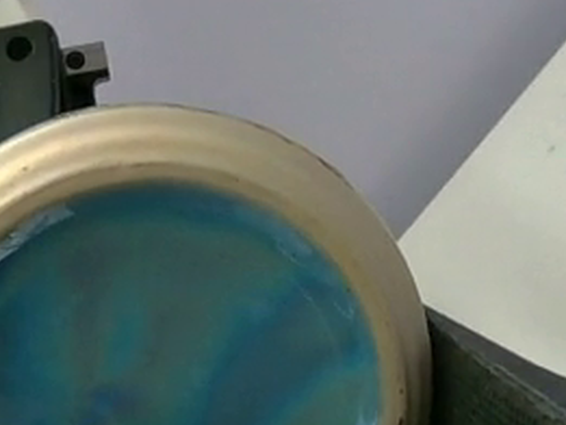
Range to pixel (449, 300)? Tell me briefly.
Measured from the camera, pixel (449, 300) is 25.3 inches away.
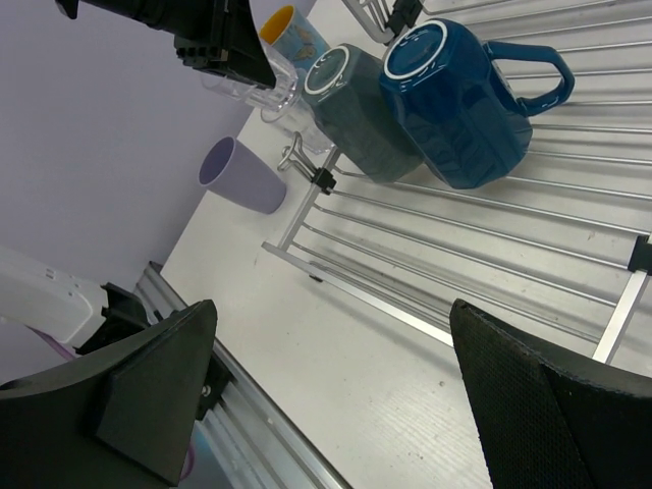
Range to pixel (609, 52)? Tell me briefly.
Measured from the camera, pixel (609, 52) is 13.6 inches away.
